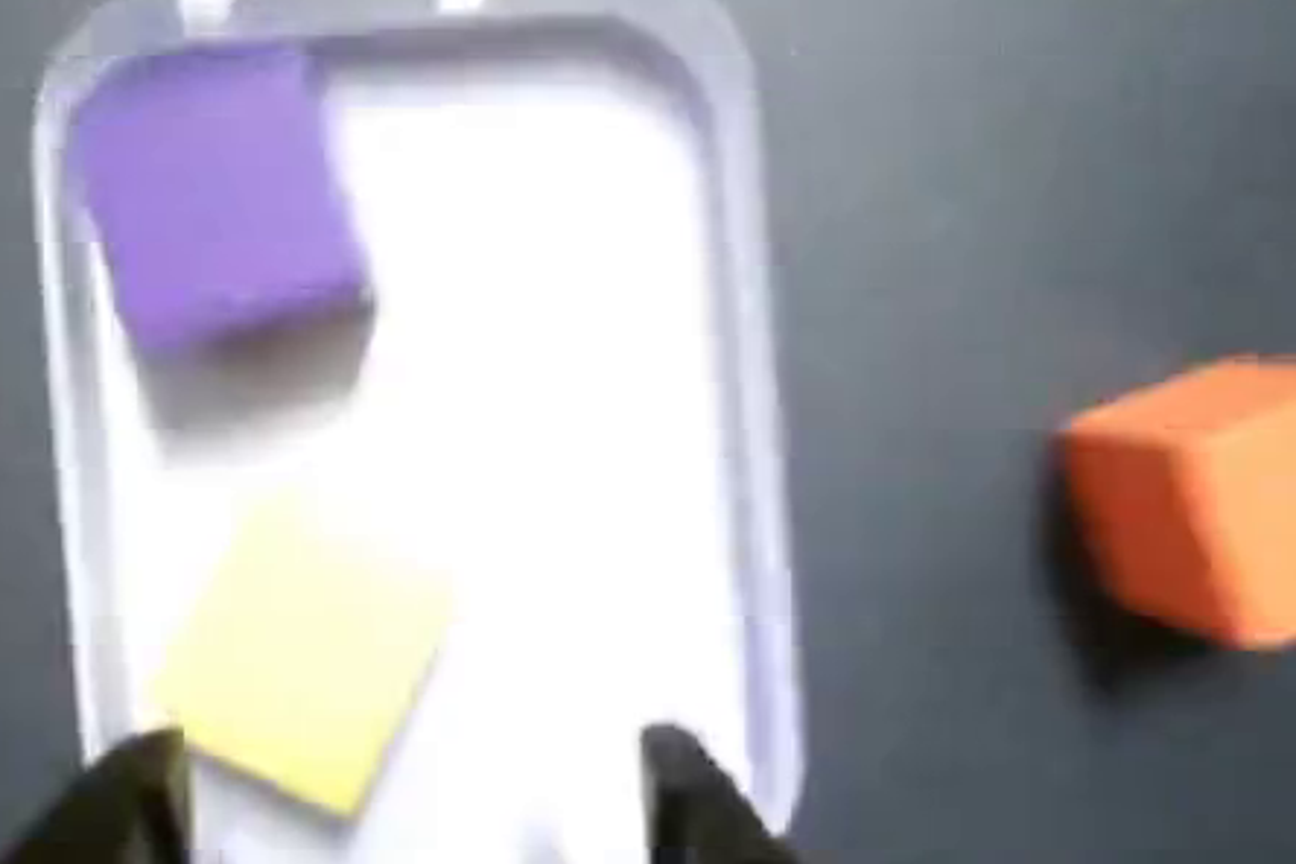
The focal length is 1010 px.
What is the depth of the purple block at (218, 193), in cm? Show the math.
Actual size ≈ 2.2 cm
Edge pixels: (95, 227), (329, 163)
Size in the image = √((329 - 95)² + (227 - 163)²) = 243 px
Depth = focal length · actual size / size in the image = 1010 · 2.2 / 243 = 9.1 cm
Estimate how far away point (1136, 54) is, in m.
0.12
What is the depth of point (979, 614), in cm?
12.3
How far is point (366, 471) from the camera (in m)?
0.12
